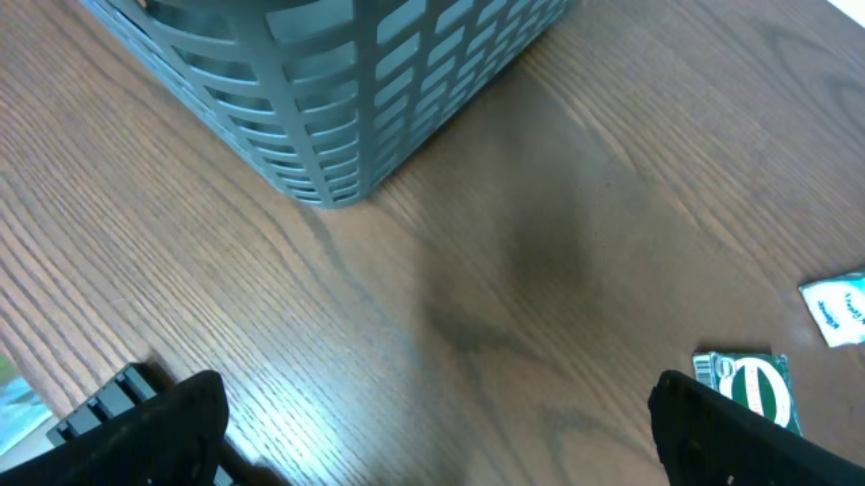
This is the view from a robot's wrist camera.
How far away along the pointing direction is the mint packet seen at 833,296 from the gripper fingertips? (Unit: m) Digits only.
0.232
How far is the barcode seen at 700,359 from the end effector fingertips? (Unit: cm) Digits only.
32.4
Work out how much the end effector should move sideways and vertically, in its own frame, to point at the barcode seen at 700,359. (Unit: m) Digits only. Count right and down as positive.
0.206, 0.158
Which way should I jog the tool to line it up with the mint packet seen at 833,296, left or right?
right
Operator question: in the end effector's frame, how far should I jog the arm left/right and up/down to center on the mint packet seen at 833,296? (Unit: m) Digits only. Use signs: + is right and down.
0.327, 0.123
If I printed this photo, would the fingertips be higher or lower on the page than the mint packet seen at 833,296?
lower
